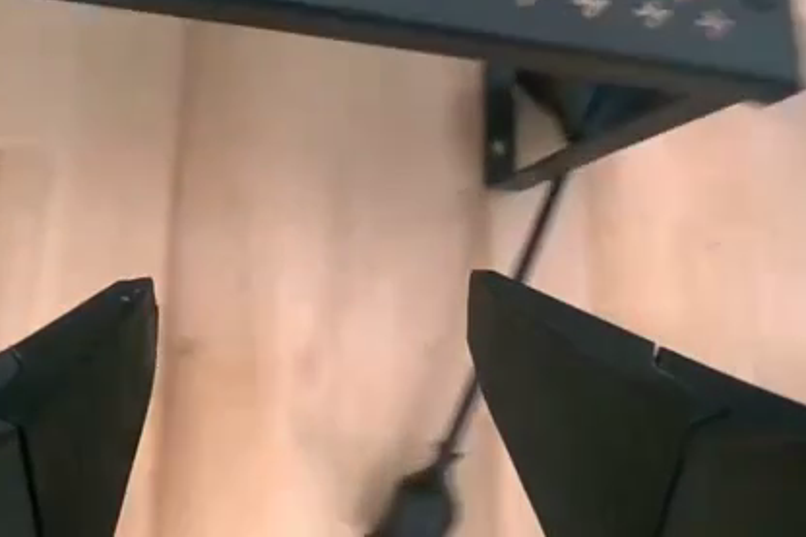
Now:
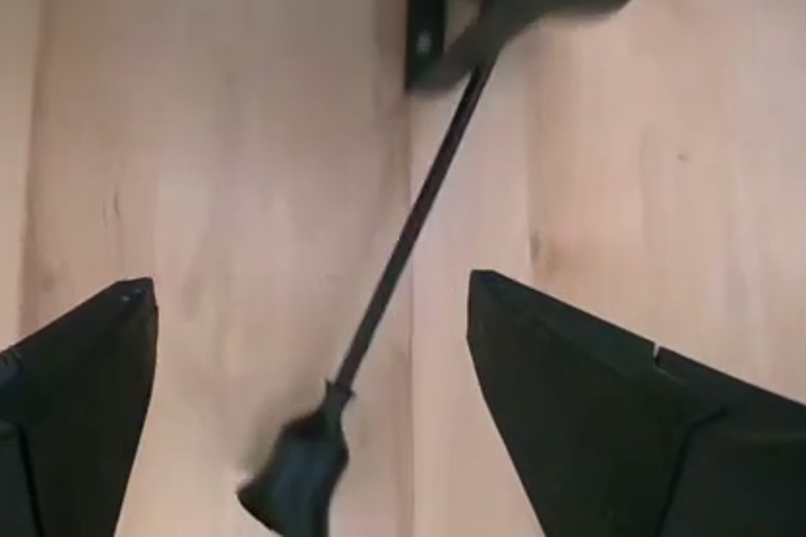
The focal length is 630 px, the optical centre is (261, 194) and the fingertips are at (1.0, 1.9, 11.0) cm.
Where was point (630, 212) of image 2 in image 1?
[670, 286]
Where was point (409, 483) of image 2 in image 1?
[500, 528]
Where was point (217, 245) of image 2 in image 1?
[331, 317]
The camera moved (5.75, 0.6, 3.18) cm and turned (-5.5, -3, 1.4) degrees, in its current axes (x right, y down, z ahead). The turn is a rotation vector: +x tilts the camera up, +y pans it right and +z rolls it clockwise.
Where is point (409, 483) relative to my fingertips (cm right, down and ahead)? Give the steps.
Match in image 1: (500, 528)
Lens distortion: small
Without the rotation = (500, 528) rotated by (5.5, 3, -1.4) degrees = (534, 454)
Shift in x = 534 - 409 = 125 px
Pixels from centre = 534 - 261 = 273 px
Depth = (focal length · move right - pixels from centre · move ahead) / shift = (630 · 5.75 - 273 · 3.18) / 125 = (3622.5 - 868.14) / 125 = 2754.36 / 125 = 22.0 cm
Right of the camera = (x - centre x) · depth / focal length = (409 - 261) · 22.0 / 630 = 5.2 cm
Down from the camera = (y - centre y) · depth / focal length = (483 - 194) · 22.0 / 630 = 10.1 cm
Offset = (right, down, depth) - fingertips = (5.2, 10.1, 22.0) - (1.0, 1.9, 11.0) = (4.2, 8.2, 11.0) cm
Is that point where the fingertips would close? no
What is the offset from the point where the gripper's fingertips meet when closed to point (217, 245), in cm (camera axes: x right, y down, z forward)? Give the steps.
Match in image 1: (331, 317)
Lens distortion: small
Without the rotation = (331, 317) rotated by (5.5, 3, -1.4) degrees = (366, 254)
Shift in x = 366 - 217 = 149 px
Pixels from centre = 366 - 261 = 105 px
Depth = (focal length · move right - pixels from centre · move ahead) / shift = (630 · 5.75 - 105 · 3.18) / 149 = (3622.5 - 333.9) / 149 = 3288.6 / 149 = 22.1 cm
Right of the camera = (x - centre x) · depth / focal length = (217 - 261) · 22.1 / 630 = -1.5 cm
Down from the camera = (y - centre y) · depth / focal length = (245 - 194) · 22.1 / 630 = 1.8 cm
Offset = (right, down, depth) - fingertips = (-1.5, 1.8, 22.1) - (1.0, 1.9, 11.0) = (-2.5, -0.1, 11.1) cm
Is that point where the fingertips would close? no
